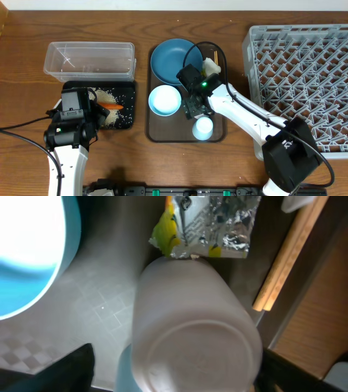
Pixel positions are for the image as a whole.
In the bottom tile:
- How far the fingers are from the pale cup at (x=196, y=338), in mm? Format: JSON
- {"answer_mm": 34}
